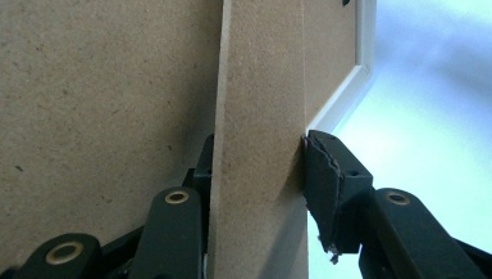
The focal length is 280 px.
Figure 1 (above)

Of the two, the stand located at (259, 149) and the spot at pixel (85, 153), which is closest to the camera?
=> I'd say the stand located at (259, 149).
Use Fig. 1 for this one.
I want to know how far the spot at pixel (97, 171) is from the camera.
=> I'd estimate 0.108 m.
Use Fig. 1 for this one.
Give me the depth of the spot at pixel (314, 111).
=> About 0.196 m.
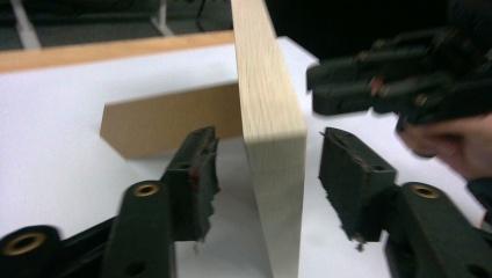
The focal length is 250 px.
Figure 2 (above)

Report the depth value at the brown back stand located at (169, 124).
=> Maybe 0.250 m.
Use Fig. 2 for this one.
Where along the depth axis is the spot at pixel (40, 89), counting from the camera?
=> Estimated at 0.307 m.
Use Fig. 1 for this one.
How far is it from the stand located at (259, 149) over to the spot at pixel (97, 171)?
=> Estimated: 0.067 m.
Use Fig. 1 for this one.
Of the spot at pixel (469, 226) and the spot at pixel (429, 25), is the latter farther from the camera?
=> yes
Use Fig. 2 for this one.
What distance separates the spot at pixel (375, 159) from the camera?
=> Maybe 0.079 m.
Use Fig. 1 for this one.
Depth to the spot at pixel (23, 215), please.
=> The camera is 0.093 m from the spot at pixel (23, 215).
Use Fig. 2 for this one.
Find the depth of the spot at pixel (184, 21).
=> 1.954 m.
